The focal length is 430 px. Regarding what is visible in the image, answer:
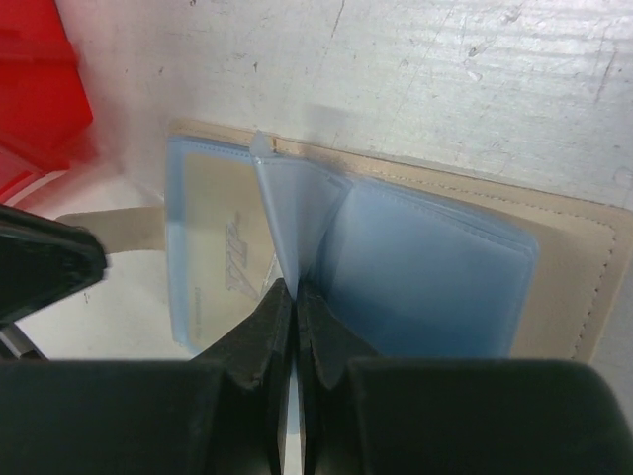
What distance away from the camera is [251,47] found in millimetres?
142

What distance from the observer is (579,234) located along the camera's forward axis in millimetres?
98

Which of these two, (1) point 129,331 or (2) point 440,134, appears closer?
(2) point 440,134

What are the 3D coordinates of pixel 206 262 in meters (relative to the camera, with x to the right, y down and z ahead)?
(-0.045, 0.010, 0.172)

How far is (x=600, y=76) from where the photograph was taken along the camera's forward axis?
8.9 centimetres

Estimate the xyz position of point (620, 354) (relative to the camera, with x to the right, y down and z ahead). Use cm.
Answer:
(6.9, 2.7, 9.9)

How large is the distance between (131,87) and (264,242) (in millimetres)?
102

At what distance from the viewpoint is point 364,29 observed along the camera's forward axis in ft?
0.384

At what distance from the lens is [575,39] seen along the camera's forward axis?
0.295 feet

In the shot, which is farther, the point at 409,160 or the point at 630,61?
the point at 409,160

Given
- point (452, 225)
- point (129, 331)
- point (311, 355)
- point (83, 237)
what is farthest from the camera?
point (129, 331)

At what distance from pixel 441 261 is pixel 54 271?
0.119 m

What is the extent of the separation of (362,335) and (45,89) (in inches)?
7.25

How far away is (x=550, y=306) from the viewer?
10.5 centimetres

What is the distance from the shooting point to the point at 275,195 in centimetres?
12.8

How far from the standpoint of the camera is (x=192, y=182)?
167 millimetres

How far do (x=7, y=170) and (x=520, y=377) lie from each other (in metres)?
0.244

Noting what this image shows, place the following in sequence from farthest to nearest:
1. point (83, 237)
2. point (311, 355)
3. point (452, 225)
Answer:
point (83, 237) > point (452, 225) > point (311, 355)

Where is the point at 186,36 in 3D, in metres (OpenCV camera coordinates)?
(-0.049, -0.076, 0.160)

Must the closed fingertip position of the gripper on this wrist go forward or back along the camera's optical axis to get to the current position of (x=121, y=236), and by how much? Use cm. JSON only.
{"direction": "forward", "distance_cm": 4.3}

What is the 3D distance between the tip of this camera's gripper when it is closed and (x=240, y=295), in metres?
0.028

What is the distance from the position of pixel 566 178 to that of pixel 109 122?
19.9 cm

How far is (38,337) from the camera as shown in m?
0.371

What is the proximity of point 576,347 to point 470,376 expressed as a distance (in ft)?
0.292

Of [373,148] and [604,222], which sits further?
[373,148]

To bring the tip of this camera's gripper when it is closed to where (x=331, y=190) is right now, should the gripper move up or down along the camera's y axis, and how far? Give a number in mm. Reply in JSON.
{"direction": "up", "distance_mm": 32}

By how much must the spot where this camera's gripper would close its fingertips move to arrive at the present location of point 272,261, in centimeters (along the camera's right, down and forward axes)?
(-0.8, -0.9, 0.4)
